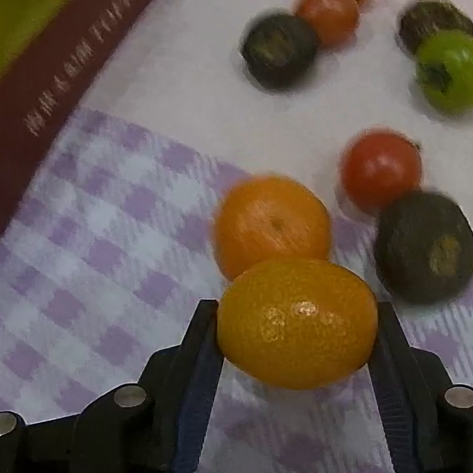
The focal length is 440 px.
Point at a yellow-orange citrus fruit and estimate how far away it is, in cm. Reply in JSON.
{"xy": [297, 322], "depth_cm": 9.7}
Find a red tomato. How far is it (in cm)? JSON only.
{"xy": [380, 160], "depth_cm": 15.4}
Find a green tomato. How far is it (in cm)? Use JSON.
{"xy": [452, 63], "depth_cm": 17.5}
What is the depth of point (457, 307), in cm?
15.2
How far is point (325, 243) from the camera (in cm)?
14.0
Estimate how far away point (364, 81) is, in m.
0.207
